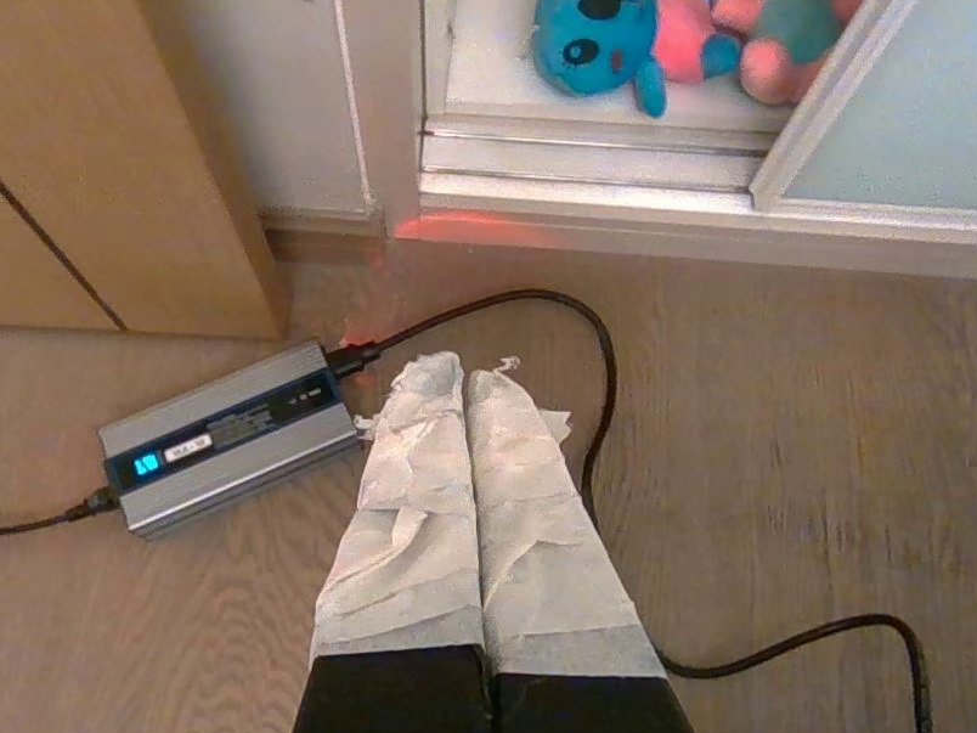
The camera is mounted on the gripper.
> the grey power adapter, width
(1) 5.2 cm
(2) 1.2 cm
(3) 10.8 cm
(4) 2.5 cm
(3)
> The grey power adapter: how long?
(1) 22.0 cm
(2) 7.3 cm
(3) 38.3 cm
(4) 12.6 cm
(1)
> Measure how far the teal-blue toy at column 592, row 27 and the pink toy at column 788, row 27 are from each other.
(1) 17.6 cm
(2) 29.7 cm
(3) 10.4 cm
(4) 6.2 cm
(1)
